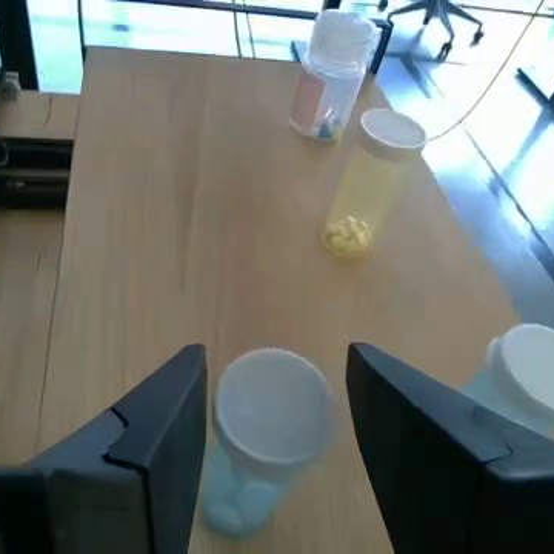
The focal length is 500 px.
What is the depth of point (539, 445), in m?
0.063
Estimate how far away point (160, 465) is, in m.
0.063
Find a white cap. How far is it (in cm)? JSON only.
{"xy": [345, 31], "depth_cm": 23.6}
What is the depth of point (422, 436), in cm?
7.3
